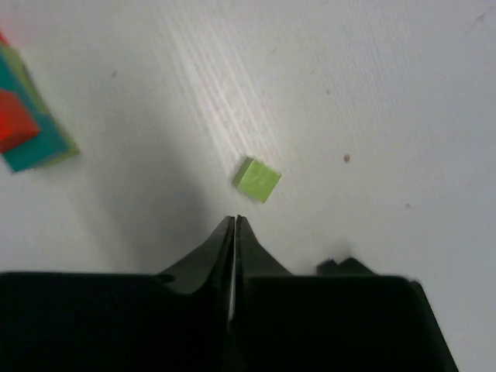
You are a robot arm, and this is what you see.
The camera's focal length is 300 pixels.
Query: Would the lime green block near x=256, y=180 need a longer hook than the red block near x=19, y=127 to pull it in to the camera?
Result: yes
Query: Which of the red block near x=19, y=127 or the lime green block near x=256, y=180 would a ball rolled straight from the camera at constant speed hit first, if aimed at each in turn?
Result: the red block
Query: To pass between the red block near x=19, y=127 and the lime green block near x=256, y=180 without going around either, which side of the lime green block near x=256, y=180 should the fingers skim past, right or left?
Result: left
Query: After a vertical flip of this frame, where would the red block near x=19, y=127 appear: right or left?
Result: left
